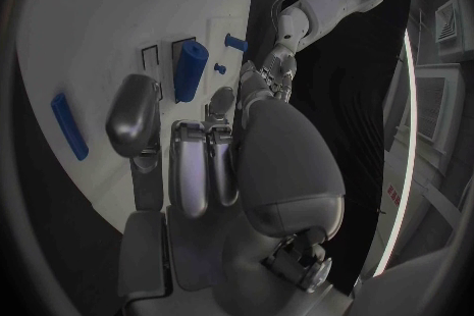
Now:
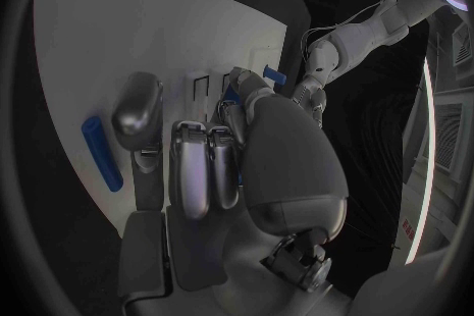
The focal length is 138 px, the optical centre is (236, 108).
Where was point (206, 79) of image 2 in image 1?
[155, 47]
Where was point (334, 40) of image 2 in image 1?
[304, 7]
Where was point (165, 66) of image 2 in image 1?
[118, 41]
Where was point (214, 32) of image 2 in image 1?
[164, 4]
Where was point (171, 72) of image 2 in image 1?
[124, 46]
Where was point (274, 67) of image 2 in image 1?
[238, 36]
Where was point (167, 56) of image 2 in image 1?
[119, 32]
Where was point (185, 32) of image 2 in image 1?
[133, 8]
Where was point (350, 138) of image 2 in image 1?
[328, 106]
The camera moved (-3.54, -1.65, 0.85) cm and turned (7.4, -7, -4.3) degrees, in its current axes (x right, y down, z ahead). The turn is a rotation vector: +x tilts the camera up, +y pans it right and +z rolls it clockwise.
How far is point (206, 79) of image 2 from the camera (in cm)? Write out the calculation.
In image 1: (155, 47)
Lens distortion: too large to triangulate
Depth by eye: about 14.8 cm
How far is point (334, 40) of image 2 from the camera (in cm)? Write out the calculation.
In image 1: (304, 7)
Lens distortion: too large to triangulate
Depth by eye: about 33.6 cm
